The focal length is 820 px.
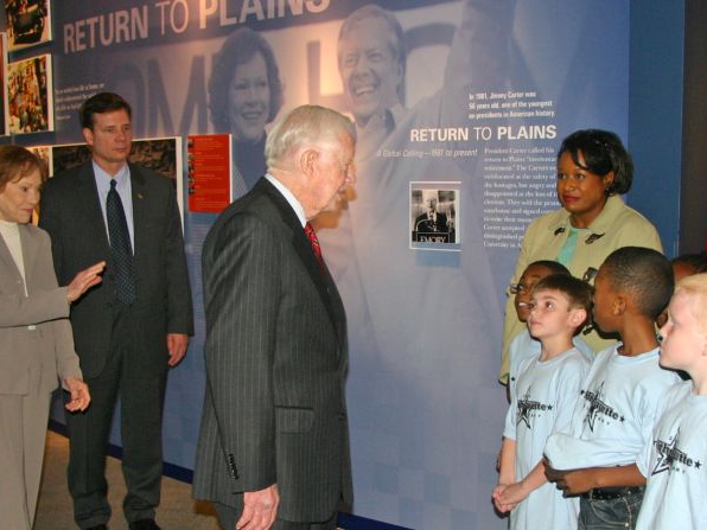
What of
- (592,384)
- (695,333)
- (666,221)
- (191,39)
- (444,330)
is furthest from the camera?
(191,39)

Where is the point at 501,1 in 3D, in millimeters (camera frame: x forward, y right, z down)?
(3548, 643, -1146)

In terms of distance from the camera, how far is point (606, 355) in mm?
2589

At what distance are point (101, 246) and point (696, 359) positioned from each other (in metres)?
3.02

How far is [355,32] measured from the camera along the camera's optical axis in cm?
409

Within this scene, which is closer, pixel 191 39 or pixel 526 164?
pixel 526 164

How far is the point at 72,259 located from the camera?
4173 millimetres

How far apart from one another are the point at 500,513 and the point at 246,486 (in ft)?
6.11

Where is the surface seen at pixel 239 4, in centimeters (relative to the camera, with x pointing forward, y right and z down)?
(469, -65, -148)

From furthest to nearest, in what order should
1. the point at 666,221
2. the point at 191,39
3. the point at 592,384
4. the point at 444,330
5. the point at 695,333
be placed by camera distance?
the point at 191,39
the point at 444,330
the point at 666,221
the point at 592,384
the point at 695,333

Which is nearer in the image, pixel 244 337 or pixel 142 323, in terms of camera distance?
pixel 244 337

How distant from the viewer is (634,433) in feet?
7.82

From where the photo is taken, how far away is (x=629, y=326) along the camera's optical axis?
2.45m

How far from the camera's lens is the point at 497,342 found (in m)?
3.72

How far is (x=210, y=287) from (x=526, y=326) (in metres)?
1.46

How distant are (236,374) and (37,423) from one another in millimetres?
1674

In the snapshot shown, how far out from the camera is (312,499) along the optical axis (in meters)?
2.38

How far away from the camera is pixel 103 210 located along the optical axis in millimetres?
4221

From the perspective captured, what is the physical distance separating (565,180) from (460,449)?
4.86 feet

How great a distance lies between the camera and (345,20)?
163 inches

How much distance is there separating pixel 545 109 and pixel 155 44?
2.79 metres

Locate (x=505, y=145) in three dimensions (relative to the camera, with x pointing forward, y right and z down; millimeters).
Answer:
(3611, 675, -531)

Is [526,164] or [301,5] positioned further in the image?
[301,5]
